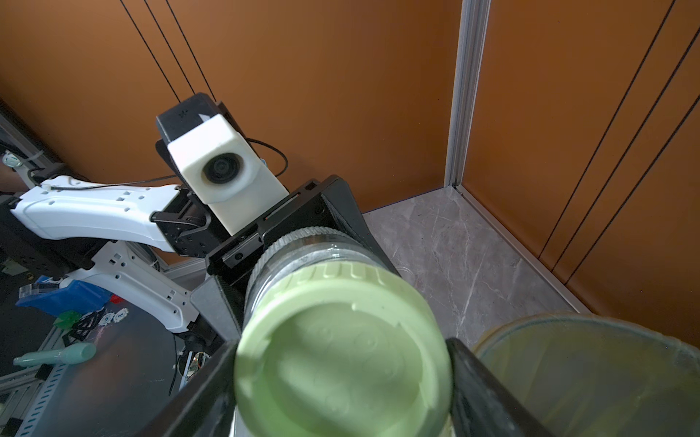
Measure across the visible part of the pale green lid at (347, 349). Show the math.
True size ≈ 6.9 cm
Edge pixels: (237, 349), (446, 349)
Apparent size = 446 − 237 = 209 px
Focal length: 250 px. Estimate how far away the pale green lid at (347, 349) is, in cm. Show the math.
Distance from the camera = focal length × true size / apparent size = 250 × 6.9 / 209 = 8.3 cm
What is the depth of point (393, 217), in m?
0.774
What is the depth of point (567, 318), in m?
0.240
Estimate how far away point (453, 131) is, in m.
0.742
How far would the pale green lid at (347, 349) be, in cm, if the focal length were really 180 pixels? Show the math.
Distance from the camera = focal length × true size / apparent size = 180 × 6.9 / 209 = 5.9 cm
